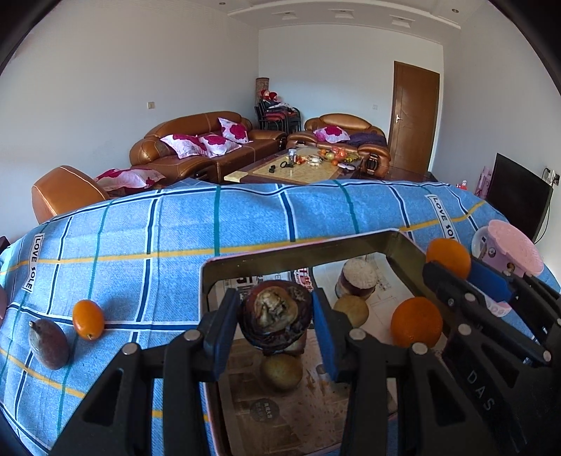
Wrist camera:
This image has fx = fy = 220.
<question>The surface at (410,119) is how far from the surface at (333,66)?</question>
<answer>1.69 m</answer>
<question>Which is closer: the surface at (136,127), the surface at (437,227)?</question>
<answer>The surface at (437,227)</answer>
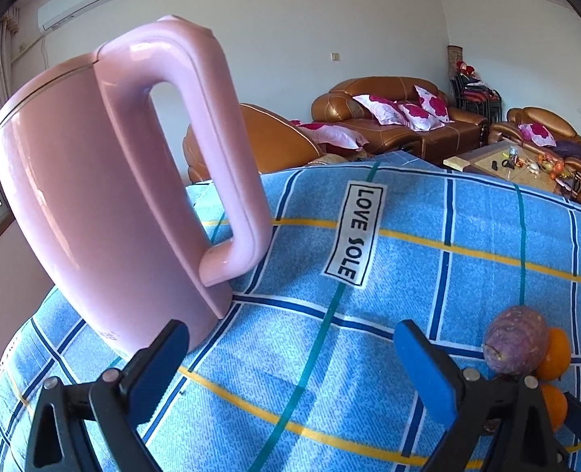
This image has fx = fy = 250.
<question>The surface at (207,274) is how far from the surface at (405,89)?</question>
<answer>2.92 m</answer>
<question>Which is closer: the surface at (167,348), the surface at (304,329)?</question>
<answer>The surface at (167,348)</answer>
